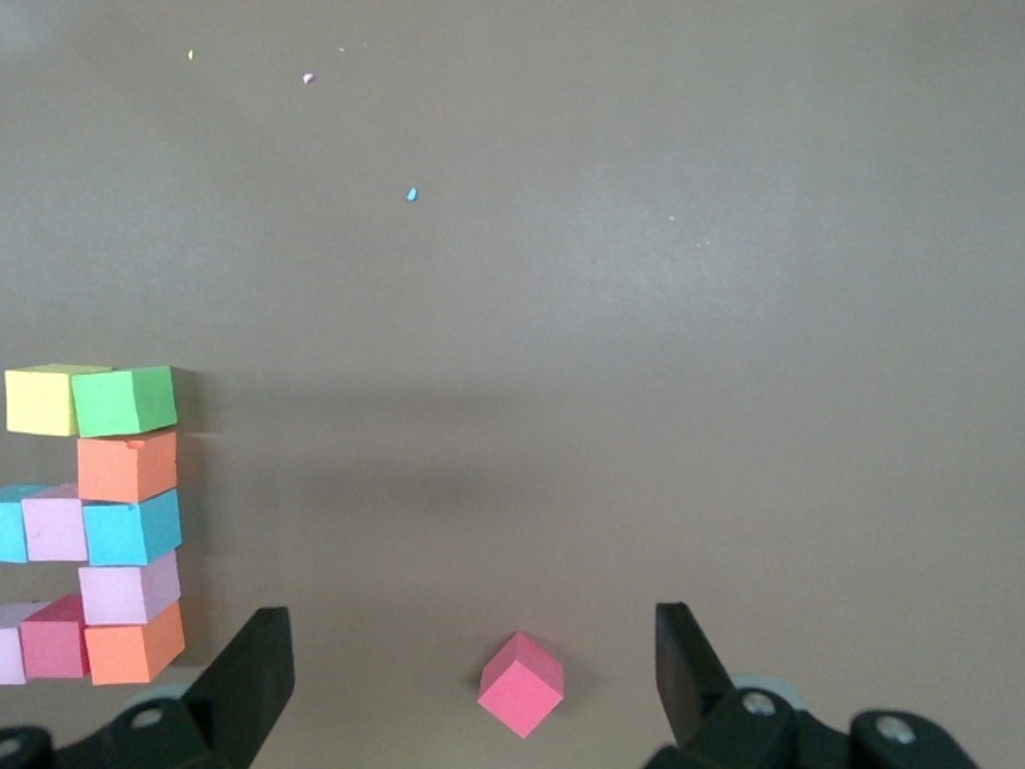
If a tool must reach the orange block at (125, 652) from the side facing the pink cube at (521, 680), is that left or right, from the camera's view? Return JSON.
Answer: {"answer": "right"}
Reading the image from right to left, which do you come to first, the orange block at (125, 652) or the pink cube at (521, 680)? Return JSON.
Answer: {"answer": "the pink cube"}
